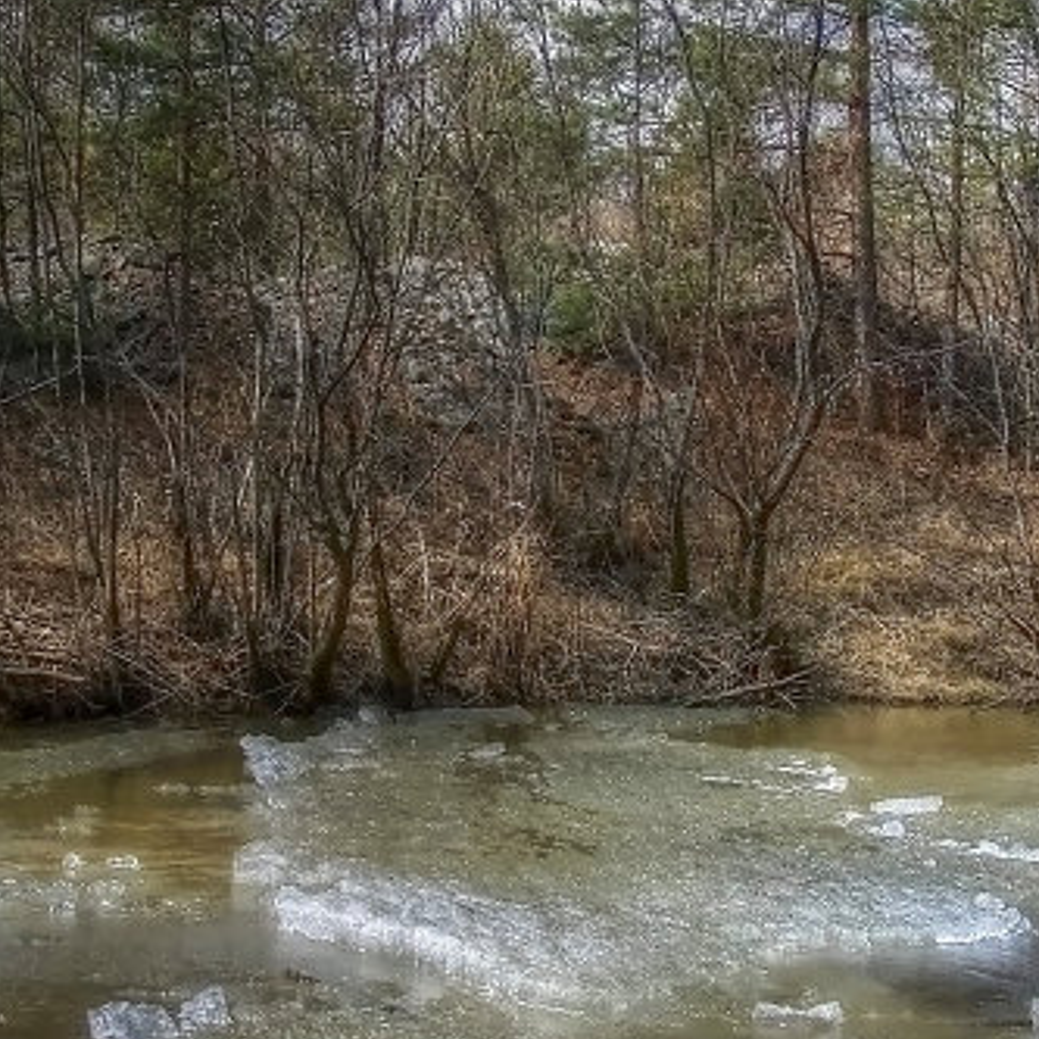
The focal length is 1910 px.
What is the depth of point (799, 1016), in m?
6.451
